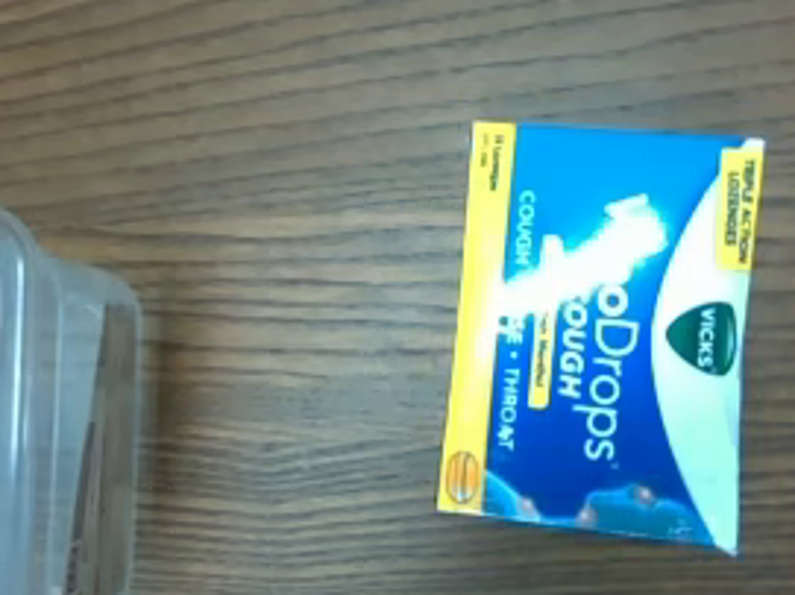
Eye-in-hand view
### I'd like to know the width of the box at pixel (608, 247).
7.7 centimetres.

### Figure out the length of the box at pixel (608, 247).
11.1 centimetres.

